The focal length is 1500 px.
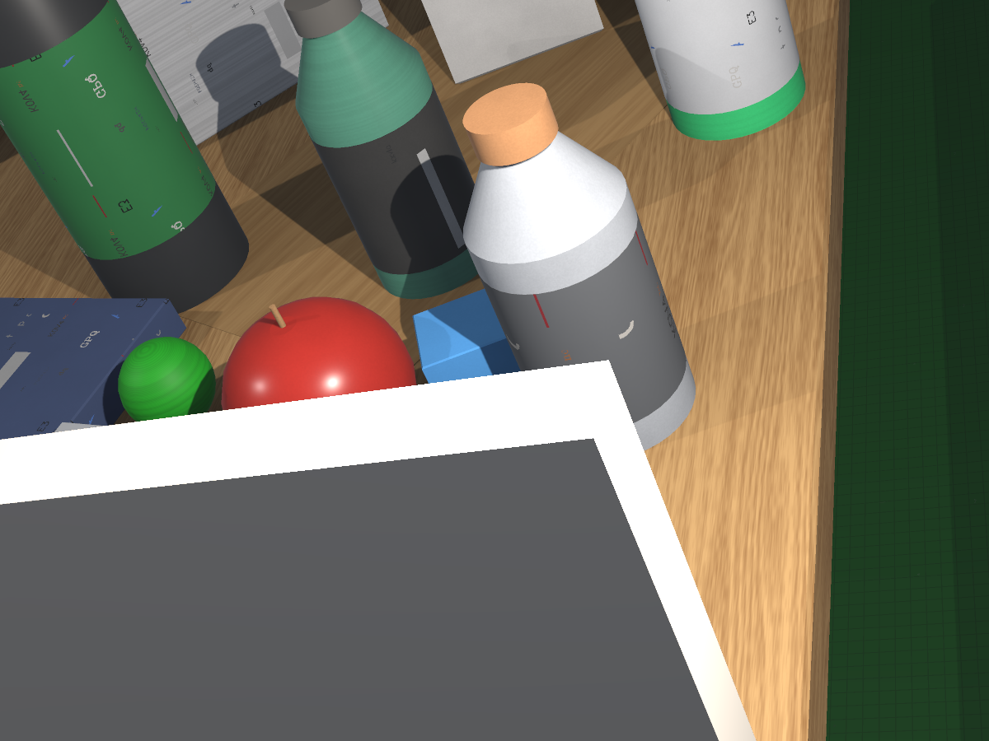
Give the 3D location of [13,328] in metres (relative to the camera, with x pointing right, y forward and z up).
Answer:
(-0.243, 0.760, 0.021)

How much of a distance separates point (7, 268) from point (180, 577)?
59.6 cm

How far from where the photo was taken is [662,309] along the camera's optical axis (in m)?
0.552

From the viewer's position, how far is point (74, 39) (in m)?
0.670

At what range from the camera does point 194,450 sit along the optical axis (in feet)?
0.969

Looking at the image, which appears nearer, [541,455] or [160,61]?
[541,455]

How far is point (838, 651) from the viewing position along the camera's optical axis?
5.173 feet

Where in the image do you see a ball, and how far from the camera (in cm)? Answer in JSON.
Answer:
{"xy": [166, 379], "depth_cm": 65.3}

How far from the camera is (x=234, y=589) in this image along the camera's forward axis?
0.309 m

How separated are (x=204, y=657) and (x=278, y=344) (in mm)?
259

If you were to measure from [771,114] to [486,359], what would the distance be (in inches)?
8.10

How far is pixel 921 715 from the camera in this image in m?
1.488

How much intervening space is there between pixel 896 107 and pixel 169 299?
1.745 m

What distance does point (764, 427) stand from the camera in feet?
1.828

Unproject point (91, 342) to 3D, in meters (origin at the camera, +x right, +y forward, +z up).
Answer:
(-0.194, 0.724, 0.013)

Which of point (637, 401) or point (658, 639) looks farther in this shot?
point (637, 401)

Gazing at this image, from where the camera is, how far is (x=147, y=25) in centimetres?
84.7

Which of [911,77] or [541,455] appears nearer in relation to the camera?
[541,455]
